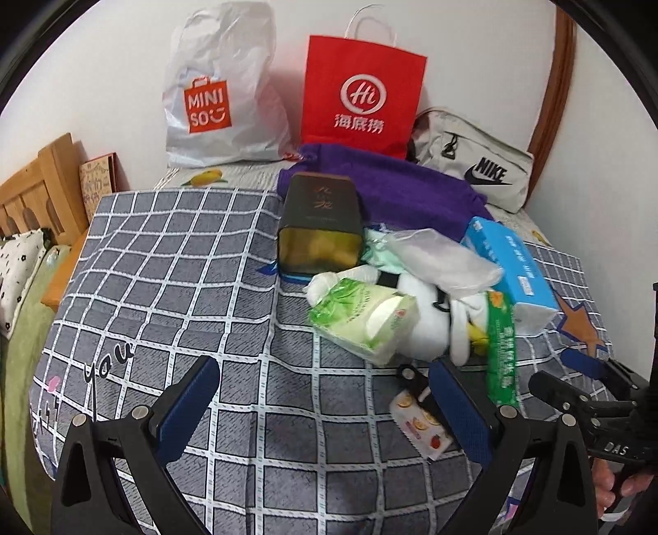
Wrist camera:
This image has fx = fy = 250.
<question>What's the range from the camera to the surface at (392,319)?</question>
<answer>~6.6 in.</answer>
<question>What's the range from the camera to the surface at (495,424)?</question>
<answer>~2.3 in.</answer>
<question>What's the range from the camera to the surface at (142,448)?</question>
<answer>~1.8 in.</answer>
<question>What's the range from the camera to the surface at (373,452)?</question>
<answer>~6.0 in.</answer>
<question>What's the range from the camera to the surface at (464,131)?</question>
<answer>~16.4 in.</answer>
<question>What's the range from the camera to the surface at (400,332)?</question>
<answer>~6.7 in.</answer>
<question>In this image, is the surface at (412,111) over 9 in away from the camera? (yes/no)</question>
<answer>Yes.</answer>
